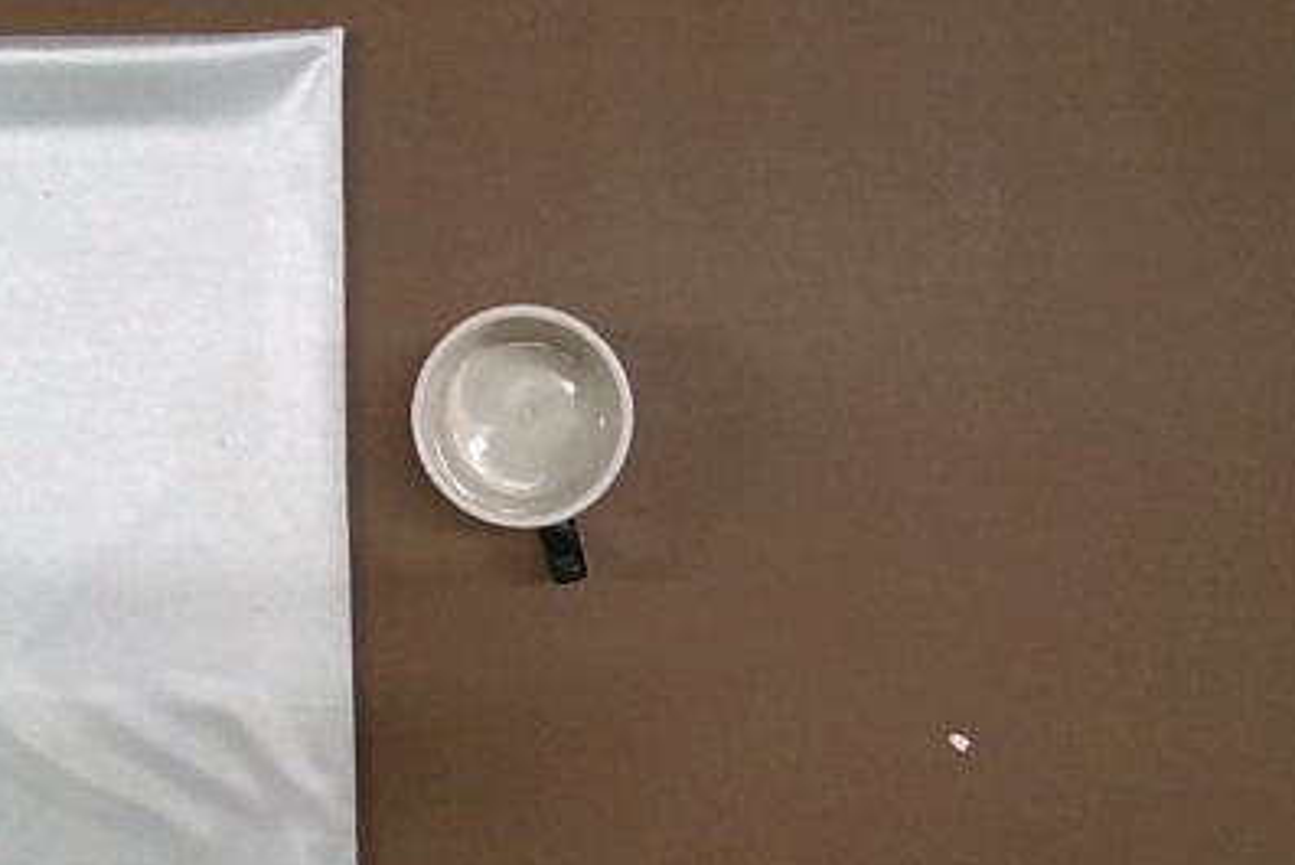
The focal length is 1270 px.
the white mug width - 10 centimeters
